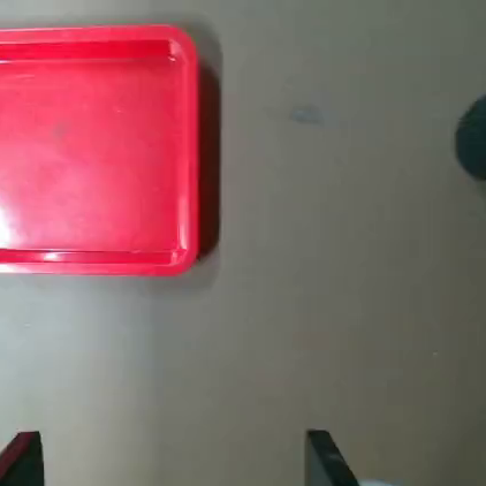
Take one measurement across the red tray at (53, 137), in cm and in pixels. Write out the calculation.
Real size ≈ 26.2 cm
Edges: (47, 29), (47, 272)
Size in pixels = 272 - 29 = 243 px
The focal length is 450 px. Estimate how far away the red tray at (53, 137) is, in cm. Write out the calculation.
Depth = focal length · real size / size in pixels = 450 · 26.2 / 243 = 48.5 cm
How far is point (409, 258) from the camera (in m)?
0.515
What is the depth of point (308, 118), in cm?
48.7
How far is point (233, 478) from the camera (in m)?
0.607
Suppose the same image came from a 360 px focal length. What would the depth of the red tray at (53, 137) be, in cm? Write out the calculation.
Depth = focal length · real size / size in pixels = 360 · 26.2 / 243 = 38.8 cm
